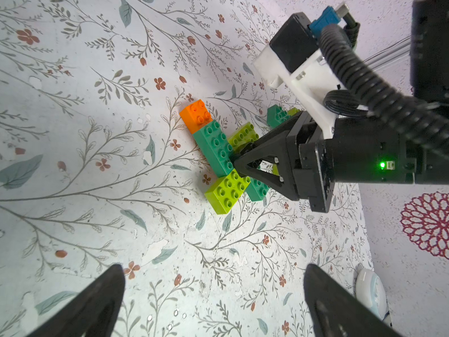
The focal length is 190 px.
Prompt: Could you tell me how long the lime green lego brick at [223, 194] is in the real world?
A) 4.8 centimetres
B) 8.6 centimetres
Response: A)

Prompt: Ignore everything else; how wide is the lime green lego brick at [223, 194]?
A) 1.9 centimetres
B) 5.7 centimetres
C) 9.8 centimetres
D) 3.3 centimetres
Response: D)

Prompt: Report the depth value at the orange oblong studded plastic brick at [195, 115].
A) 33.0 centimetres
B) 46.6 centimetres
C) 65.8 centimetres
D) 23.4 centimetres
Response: D)

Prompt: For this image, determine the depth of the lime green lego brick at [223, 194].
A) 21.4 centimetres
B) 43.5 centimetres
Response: A)

